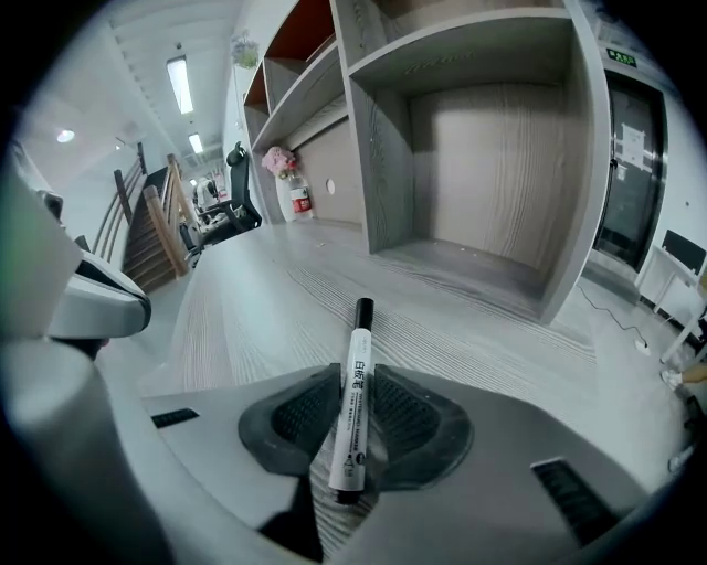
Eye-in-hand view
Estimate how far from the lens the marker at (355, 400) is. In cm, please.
About 9.7 cm from the camera.
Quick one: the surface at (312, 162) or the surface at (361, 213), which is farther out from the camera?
It would be the surface at (312, 162).
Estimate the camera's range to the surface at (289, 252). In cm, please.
33.3 cm, roughly.
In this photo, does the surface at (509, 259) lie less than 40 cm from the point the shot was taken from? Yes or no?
Yes.
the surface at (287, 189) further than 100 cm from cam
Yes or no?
No.
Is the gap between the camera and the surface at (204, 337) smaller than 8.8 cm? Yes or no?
No.
